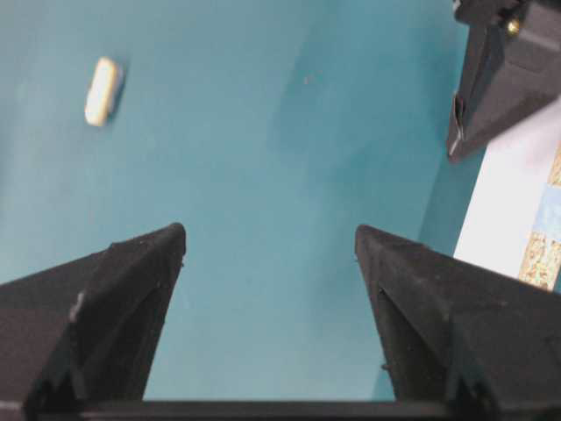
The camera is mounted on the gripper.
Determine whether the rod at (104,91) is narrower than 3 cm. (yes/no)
yes

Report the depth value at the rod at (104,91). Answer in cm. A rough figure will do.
22 cm

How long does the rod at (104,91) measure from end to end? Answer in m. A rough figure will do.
0.03 m

